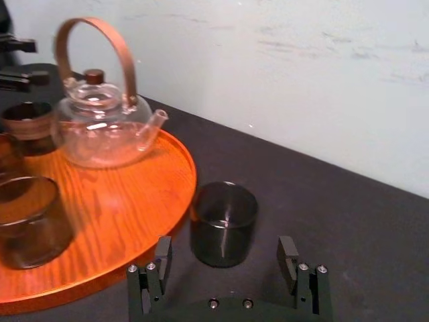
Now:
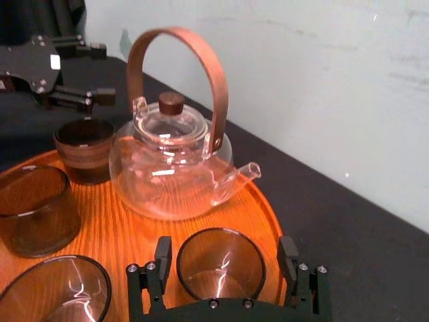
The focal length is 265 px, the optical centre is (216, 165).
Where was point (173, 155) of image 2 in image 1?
[102, 112]
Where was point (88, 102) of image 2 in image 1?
[25, 81]
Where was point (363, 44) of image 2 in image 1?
[237, 23]
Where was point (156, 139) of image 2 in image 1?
[87, 103]
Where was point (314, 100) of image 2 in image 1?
[215, 71]
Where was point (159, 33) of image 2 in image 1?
[76, 22]
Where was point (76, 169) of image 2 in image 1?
[24, 141]
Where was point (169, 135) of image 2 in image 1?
[97, 99]
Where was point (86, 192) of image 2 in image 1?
[36, 160]
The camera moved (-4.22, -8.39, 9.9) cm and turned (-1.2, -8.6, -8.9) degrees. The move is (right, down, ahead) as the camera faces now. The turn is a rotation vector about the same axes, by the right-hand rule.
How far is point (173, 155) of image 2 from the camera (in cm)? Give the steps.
Same point in image 1: (102, 112)
Lens distortion: small
Corrected for the turn = (102, 112) rotated by (1.2, 8.6, 8.9) degrees = (155, 96)
Shift in y = 96 - 155 = -59 px
Pixels from centre = 96 - 165 = -69 px
Depth = (focal length * move down - pixels from centre * move ahead) / shift = (265 * (-8.39) - (-69) * 9.9) / (-59) = (-2223.35 - (-683.1)) / (-59) = -1540.25 / (-59) = 26.1 cm
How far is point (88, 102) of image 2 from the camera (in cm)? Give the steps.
Same point in image 1: (25, 81)
Lens distortion: small
Corrected for the turn = (25, 81) rotated by (1.2, 8.6, 8.9) degrees = (93, 59)
Shift in y = 59 - 102 = -43 px
Pixels from centre = 59 - 165 = -106 px
Depth = (focal length * move down - pixels from centre * move ahead) / shift = (265 * (-8.39) - (-106) * 9.9) / (-43) = (-2223.35 - (-1049.4)) / (-43) = -1173.95 / (-43) = 27.3 cm
